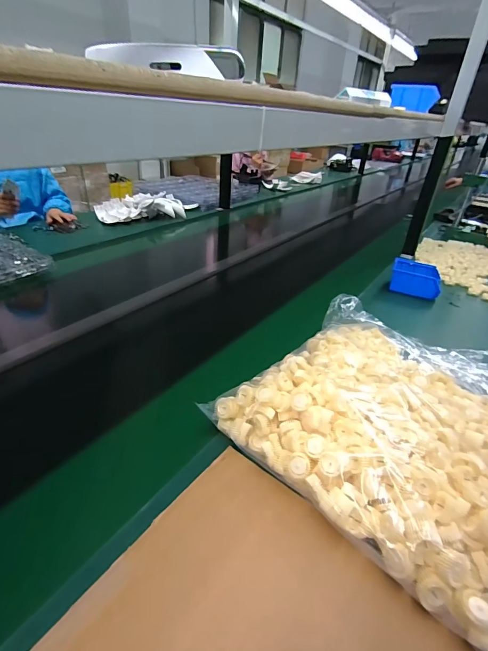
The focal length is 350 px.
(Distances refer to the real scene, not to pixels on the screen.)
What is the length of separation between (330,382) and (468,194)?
1.483 metres

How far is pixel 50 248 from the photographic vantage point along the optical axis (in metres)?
1.329

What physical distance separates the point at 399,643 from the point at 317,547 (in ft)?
0.349

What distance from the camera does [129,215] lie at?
150.1 centimetres

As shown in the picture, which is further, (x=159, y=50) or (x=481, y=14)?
(x=481, y=14)

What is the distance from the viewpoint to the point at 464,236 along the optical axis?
1.581 metres

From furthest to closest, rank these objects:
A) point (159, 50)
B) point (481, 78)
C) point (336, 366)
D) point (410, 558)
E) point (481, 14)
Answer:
1. point (481, 78)
2. point (481, 14)
3. point (336, 366)
4. point (159, 50)
5. point (410, 558)

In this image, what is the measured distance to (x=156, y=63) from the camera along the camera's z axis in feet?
1.501

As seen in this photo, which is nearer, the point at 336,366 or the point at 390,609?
the point at 390,609

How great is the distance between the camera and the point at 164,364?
1847 millimetres

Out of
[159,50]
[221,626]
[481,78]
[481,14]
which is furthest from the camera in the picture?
[481,78]

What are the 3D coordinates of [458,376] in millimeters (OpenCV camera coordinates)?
(402, 96, 646)

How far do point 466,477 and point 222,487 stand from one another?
1.018ft

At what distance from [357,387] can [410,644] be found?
29.3cm

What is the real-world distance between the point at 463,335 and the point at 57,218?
1461mm

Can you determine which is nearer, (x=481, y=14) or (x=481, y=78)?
(x=481, y=14)

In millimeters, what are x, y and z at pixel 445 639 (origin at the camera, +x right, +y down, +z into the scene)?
(198, 309, 339)

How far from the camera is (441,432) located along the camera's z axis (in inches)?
19.03

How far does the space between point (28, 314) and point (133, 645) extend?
1828 millimetres

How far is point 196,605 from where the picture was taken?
1.141ft

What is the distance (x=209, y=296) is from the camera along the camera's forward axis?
1959 mm

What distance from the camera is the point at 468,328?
905mm

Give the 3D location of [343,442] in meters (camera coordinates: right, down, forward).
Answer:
(0.134, 0.157, 0.465)
